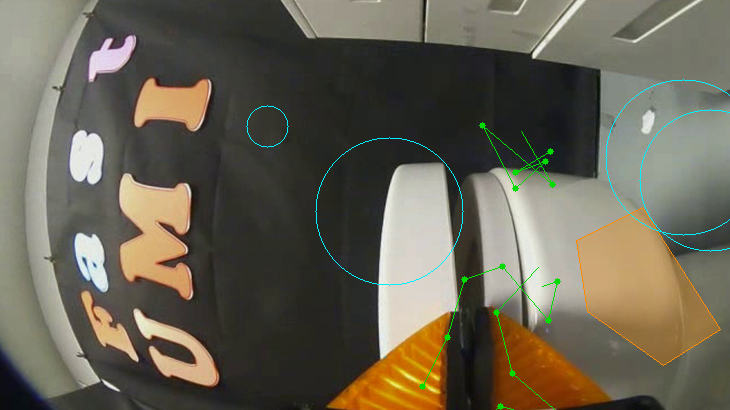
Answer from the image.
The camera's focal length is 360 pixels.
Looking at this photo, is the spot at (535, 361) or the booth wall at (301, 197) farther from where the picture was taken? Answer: the booth wall at (301, 197)
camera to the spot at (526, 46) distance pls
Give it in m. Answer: roughly 0.313 m
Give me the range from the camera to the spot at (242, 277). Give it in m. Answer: roughly 0.956 m
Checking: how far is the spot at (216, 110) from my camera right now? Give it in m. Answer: roughly 0.954 m
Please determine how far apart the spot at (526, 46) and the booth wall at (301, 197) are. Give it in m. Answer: roughly 0.702 m
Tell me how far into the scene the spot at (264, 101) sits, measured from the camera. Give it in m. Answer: roughly 0.928 m
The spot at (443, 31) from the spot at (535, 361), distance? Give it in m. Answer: roughly 0.330 m
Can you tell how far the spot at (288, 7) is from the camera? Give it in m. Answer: roughly 0.289 m
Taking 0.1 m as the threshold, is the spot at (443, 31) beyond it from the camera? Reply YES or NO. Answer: YES
